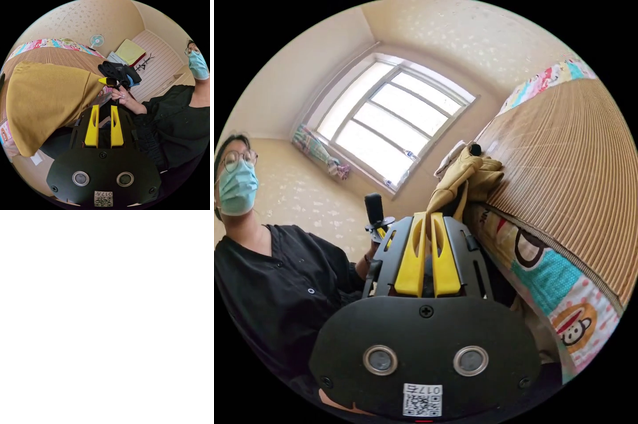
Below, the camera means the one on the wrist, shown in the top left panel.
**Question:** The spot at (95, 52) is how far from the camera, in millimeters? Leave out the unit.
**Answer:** 1139

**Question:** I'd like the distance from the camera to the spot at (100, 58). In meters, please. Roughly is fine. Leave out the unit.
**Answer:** 1.06

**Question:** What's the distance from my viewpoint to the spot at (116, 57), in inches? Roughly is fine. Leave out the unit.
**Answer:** 77

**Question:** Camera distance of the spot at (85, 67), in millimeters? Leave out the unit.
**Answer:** 512

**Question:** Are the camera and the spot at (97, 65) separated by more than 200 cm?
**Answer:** no

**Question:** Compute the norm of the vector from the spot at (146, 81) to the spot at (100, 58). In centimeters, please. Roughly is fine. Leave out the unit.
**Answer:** 213

